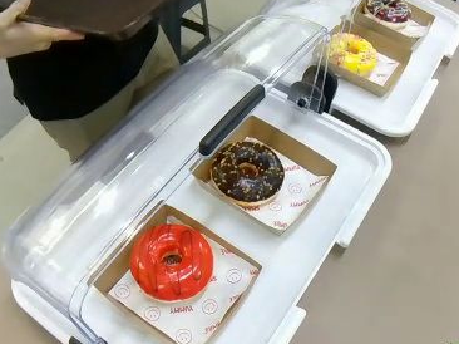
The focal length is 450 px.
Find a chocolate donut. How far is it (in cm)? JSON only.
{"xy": [247, 172], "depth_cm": 56.8}
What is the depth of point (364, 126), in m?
0.674
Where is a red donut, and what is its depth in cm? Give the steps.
Location: (172, 256)
Opposite edges: (131, 263), (212, 263)
Size in the image = 212 - 131 = 81 px
Actual size ≈ 9.0 cm
Distance = focal length · actual size / size in the image = 450 · 9.0 / 81 = 50.0 cm
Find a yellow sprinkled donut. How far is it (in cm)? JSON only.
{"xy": [353, 53], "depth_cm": 72.3}
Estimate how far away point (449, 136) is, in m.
0.695
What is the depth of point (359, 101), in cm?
68.8
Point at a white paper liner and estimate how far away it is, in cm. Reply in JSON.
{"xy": [302, 185], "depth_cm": 59.3}
